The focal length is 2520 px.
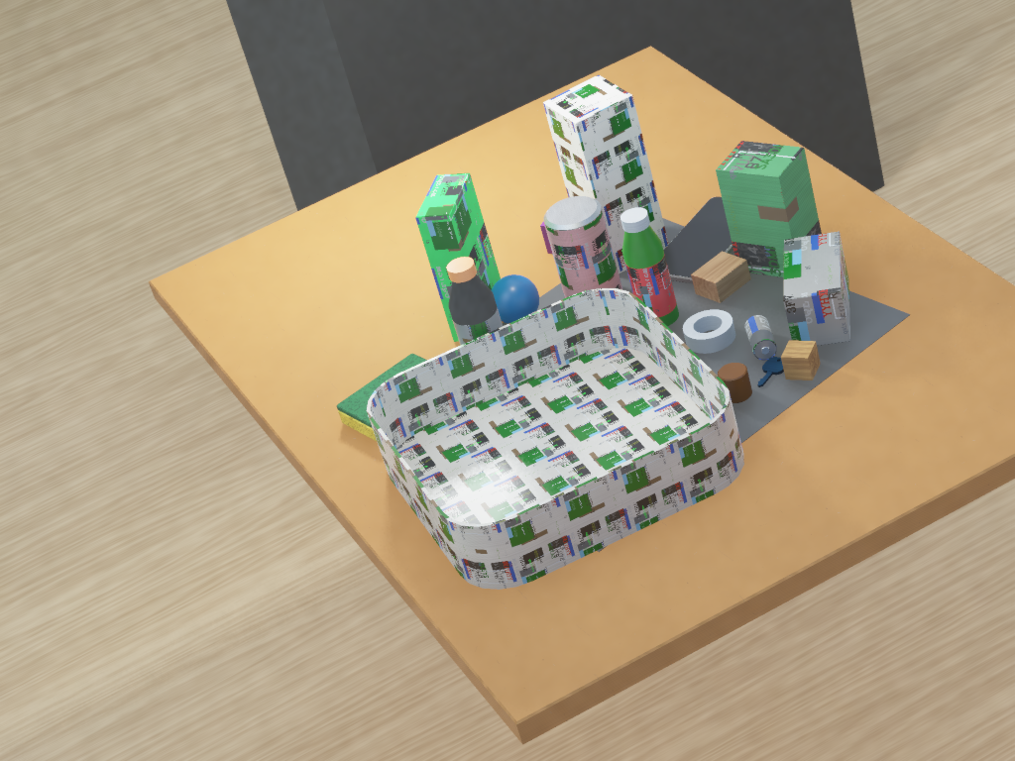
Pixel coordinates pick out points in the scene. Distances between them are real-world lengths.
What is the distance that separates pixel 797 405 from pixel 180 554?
1472 millimetres

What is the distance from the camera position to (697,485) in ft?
8.262

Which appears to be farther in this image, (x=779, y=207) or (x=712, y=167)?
(x=712, y=167)

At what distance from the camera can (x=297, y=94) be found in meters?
3.972

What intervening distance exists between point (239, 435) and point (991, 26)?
1568mm

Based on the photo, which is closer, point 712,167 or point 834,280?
point 834,280

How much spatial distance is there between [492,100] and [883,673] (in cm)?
108.1

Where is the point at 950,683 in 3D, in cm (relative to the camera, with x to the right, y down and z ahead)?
(56.3, 38.6, 321.2)

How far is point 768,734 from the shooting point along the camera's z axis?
3215mm

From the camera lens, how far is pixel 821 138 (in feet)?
13.410

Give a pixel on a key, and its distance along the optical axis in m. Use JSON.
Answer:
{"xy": [771, 370], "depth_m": 2.675}

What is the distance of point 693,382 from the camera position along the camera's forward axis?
2634 millimetres

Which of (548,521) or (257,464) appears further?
(257,464)

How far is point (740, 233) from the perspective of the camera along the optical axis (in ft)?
9.222

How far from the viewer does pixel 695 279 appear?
281.7 centimetres

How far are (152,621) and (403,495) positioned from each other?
3.837ft

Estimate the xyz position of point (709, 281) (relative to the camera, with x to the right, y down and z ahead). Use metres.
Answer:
(0.224, -0.109, 2.799)

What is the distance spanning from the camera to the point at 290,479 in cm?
392.5
